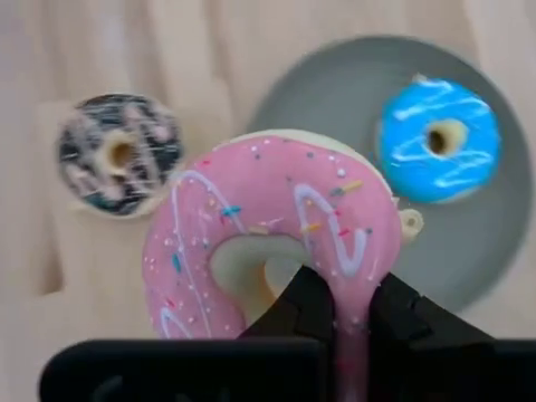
Measured across, the large blue donut at pixel (429,178) comes to 8.3 cm.
Comparing how far the large blue donut at pixel (429,178) and the large pink donut at pixel (273,184) are from the camera, the farther is the large blue donut.
